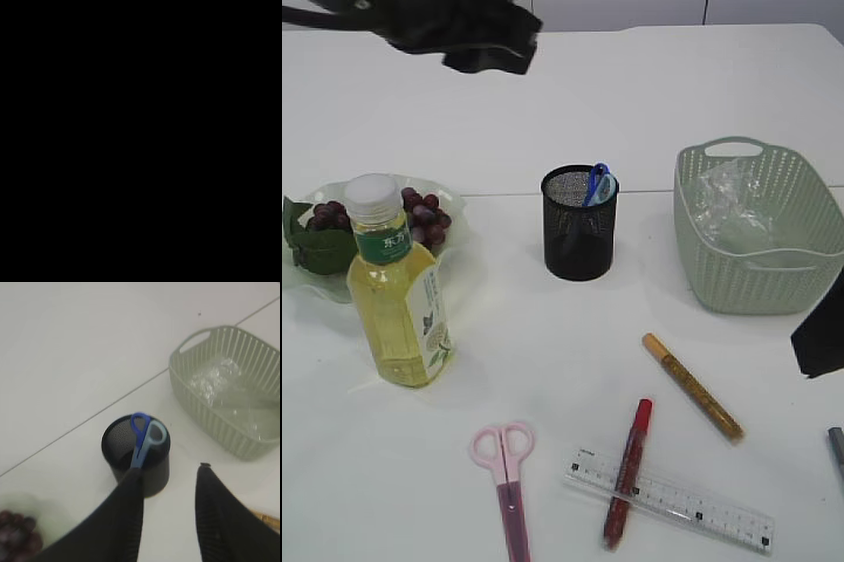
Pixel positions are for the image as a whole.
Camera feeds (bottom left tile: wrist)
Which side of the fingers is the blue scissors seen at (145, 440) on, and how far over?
2.7cm to the left
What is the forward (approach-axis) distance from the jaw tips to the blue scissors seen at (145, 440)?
21.5cm
